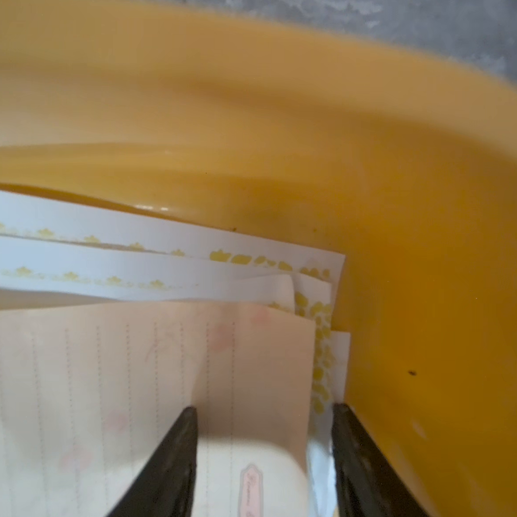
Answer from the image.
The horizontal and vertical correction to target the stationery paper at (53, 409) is 0.061 m to the left and 0.014 m up.
